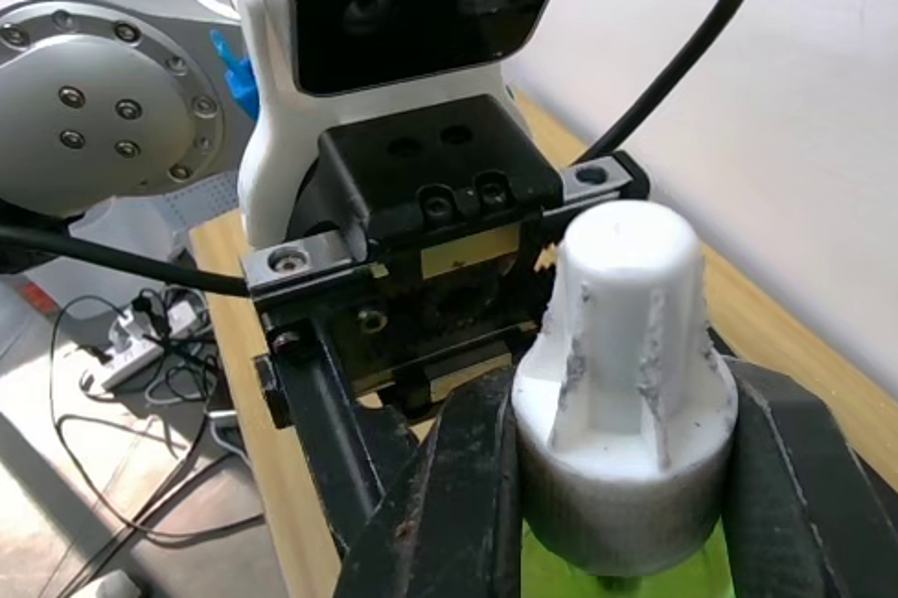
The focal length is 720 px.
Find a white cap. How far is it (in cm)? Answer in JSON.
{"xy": [624, 402], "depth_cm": 7.6}
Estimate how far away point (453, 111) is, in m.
0.14
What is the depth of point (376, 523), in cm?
6.7
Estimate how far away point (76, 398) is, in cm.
141.0
